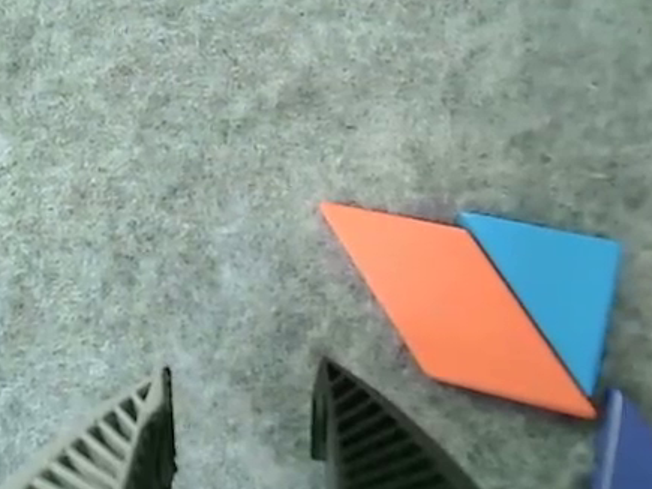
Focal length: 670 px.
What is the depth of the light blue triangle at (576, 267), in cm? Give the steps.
Real size ≈ 2.3 cm
Edges: (524, 306), (615, 240)
Size in the image = sqrt((615 - 524)^2 + (306 - 240)^2) = 112 px
Distance = focal length * real size / size in the image = 670 * 2.3 / 112 = 13.8 cm
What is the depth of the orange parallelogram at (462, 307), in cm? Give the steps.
Real size ≈ 2.5 cm
Edges: (409, 345), (502, 279)
Size in the image = sqrt((502 - 409)^2 + (345 - 279)^2) = 114 px
Distance = focal length * real size / size in the image = 670 * 2.5 / 114 = 14.7 cm
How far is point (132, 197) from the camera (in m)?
0.174
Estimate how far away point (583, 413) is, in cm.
14.2
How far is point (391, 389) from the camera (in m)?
0.154
